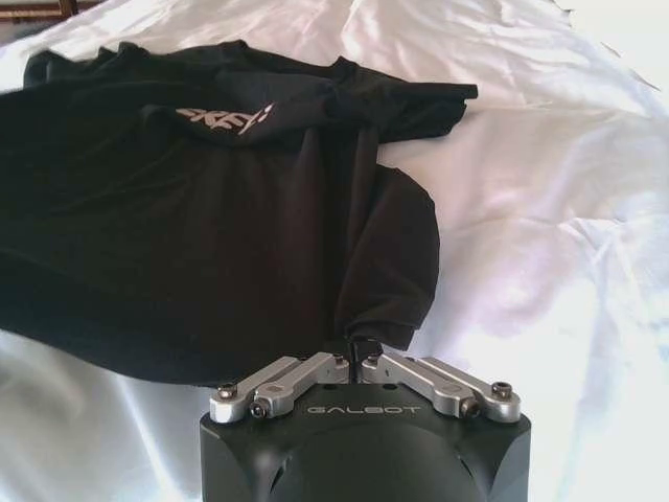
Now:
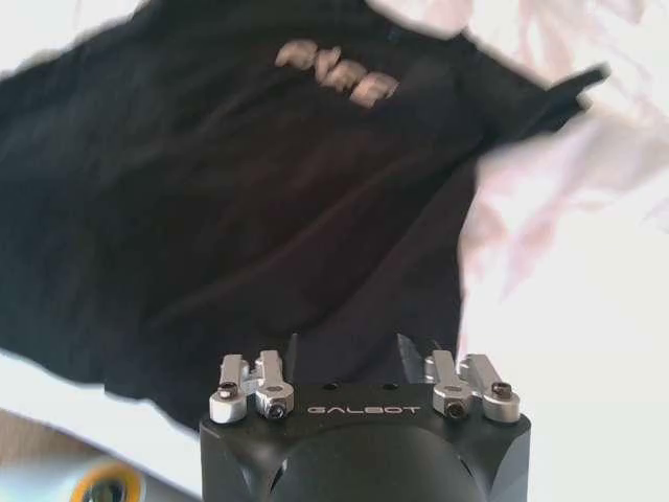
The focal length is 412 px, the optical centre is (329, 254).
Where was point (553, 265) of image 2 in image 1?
[480, 288]
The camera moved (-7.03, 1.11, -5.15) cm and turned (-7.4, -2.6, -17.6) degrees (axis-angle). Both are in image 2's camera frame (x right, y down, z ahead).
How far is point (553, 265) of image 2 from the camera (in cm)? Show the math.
Same point in image 1: (480, 288)
Lens distortion: small
Corrected for the turn = (480, 288) rotated by (7.4, 2.6, 17.6) degrees = (490, 283)
Shift in x = 490 - 553 = -63 px
Pixels from centre = 490 - 329 = 161 px
Depth = (focal length * move right - pixels from centre * move ahead) / shift = (412 * (-7.03) - 161 * (-5.15)) / (-63) = (-2896.36 - (-829.15)) / (-63) = -2067.21 / (-63) = 32.8 cm
